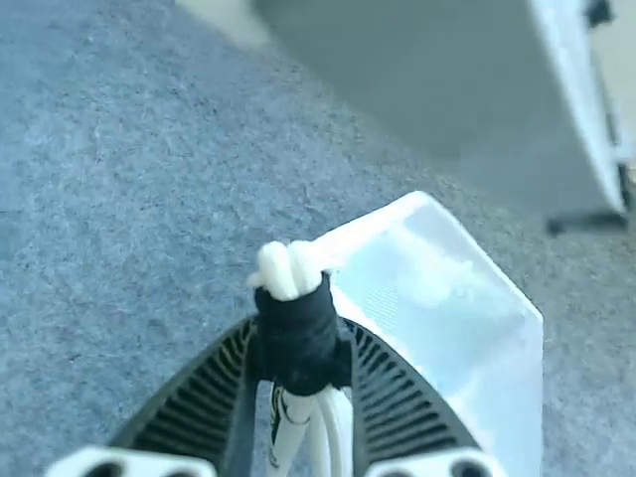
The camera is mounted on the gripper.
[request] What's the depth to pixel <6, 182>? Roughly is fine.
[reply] The depth is 28 centimeters.
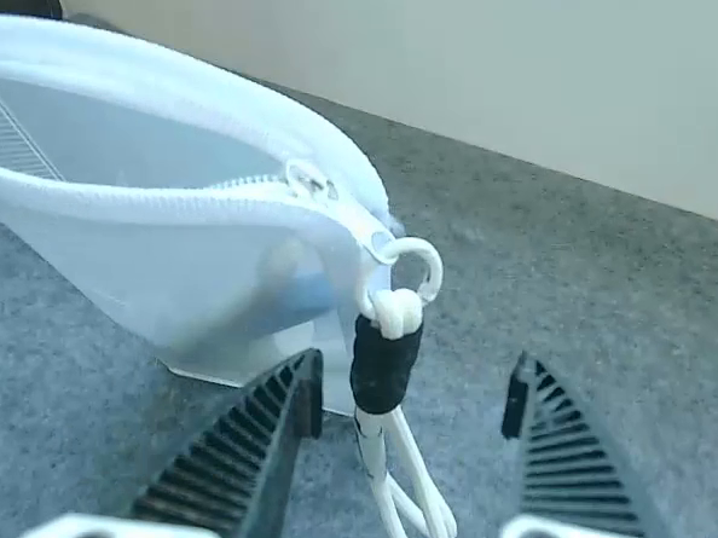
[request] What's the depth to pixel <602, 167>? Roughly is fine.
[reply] The depth is 45 centimeters.
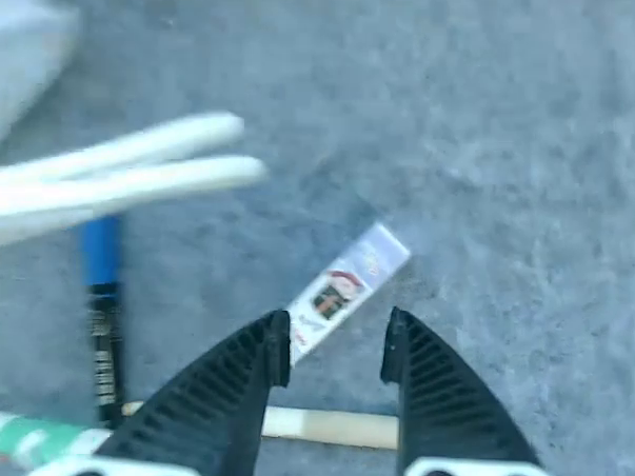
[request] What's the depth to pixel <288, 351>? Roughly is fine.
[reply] The depth is 12 centimeters.
